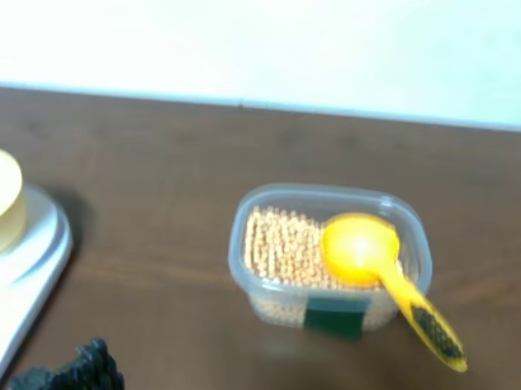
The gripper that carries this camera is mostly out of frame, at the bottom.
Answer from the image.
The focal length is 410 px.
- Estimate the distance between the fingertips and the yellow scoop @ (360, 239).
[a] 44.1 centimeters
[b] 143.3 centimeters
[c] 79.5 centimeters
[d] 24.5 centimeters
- [d] 24.5 centimeters
